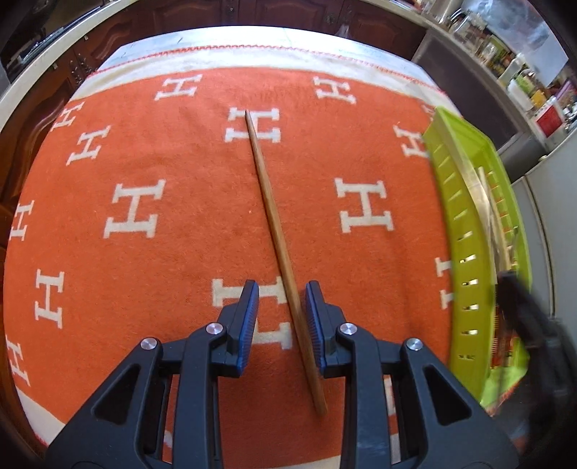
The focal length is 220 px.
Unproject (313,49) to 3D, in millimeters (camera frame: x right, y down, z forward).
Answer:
(54, -308, 291)

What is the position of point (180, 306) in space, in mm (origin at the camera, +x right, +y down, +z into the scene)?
(-70, 52, 135)

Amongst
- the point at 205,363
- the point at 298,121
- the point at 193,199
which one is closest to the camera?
the point at 205,363

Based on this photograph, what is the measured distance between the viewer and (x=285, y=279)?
0.475 feet

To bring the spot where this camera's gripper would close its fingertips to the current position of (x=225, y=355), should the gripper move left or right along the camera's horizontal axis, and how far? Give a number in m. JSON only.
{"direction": "left", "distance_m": 0.021}

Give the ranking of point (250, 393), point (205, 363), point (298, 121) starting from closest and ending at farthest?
point (205, 363) → point (250, 393) → point (298, 121)

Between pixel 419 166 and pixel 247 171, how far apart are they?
0.633 ft

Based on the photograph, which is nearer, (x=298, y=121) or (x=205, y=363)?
(x=205, y=363)

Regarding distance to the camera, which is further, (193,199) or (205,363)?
(193,199)

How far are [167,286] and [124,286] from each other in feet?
0.12

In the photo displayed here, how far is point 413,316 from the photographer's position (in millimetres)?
153

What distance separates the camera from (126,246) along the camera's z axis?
141mm

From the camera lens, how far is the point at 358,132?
0.22 meters

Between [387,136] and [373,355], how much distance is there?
23.9 centimetres

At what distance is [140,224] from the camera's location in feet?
0.49

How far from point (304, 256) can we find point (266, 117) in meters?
0.14

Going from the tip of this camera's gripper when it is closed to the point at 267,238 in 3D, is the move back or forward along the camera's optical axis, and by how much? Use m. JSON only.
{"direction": "forward", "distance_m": 0.029}

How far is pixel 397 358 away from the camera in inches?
2.66

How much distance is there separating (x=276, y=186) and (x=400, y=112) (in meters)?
0.23

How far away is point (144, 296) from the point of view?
0.13 meters

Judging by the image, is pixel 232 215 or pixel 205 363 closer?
pixel 205 363

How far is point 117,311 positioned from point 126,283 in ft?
0.07

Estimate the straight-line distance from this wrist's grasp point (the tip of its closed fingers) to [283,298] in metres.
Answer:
0.02

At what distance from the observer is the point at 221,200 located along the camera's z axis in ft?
0.54

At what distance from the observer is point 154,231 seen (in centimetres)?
14.9

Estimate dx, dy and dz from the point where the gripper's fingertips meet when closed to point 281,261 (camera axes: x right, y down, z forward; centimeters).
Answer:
(0.0, -1.4, 1.9)

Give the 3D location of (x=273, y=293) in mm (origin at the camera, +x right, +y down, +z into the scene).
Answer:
(-6, 43, 147)
